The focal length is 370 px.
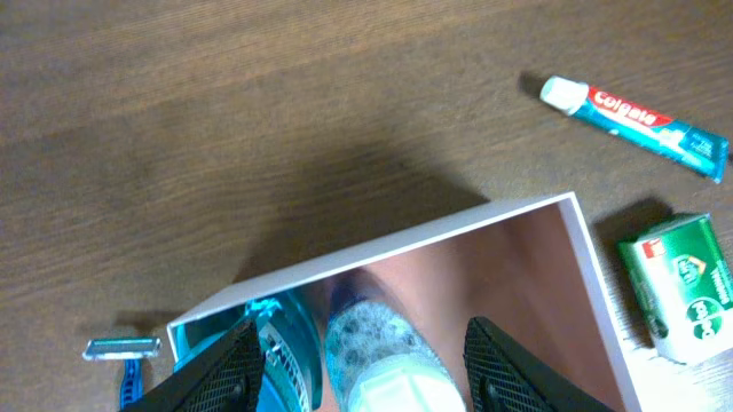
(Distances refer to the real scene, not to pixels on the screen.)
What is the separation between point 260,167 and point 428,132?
0.120m

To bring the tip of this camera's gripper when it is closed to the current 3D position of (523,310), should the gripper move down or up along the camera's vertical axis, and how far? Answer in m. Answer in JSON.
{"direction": "down", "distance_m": 0.039}

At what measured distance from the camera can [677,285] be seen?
240 mm

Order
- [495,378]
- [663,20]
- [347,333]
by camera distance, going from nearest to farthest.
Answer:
1. [495,378]
2. [347,333]
3. [663,20]

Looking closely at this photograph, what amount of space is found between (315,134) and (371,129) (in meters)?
0.039

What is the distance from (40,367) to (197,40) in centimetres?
24.1

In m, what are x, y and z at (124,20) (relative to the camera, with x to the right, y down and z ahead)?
(-0.167, -0.129, 0.253)

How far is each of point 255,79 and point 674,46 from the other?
12.20 inches

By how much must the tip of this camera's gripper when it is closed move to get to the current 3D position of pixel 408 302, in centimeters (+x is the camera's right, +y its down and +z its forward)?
(2.9, 3.3, 16.3)

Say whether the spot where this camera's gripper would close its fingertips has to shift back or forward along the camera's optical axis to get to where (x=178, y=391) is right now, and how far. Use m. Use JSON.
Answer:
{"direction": "back", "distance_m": 0.035}

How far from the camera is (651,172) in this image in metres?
0.271

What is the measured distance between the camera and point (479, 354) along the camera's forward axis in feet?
0.279

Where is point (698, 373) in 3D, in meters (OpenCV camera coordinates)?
(0.241, 0.122, 0.269)

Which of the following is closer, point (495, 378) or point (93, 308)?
point (495, 378)

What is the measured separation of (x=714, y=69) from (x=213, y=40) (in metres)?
0.369

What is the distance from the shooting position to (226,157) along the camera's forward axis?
25.3cm

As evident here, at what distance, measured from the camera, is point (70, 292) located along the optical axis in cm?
24.4

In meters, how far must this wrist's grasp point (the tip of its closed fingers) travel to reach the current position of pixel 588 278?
0.135

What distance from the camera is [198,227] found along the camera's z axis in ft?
0.822

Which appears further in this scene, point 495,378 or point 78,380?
point 78,380

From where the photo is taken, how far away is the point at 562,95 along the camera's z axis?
25.0cm

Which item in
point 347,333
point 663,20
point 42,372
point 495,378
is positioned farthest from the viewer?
point 663,20

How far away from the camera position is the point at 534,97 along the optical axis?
0.268 meters

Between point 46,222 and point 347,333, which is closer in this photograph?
point 347,333

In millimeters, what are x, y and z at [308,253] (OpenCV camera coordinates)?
(-40, 32, 254)

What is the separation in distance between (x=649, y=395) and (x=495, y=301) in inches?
5.29

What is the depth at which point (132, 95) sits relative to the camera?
0.251m
